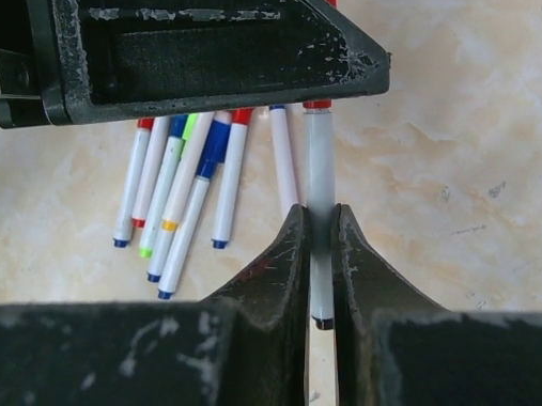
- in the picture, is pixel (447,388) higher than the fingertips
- No
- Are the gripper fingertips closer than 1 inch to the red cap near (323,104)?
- No
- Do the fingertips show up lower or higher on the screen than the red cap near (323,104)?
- Lower
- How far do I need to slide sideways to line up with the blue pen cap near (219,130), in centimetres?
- Left by 6.3 centimetres
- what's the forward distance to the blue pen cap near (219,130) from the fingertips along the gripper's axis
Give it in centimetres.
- About 9.8 centimetres
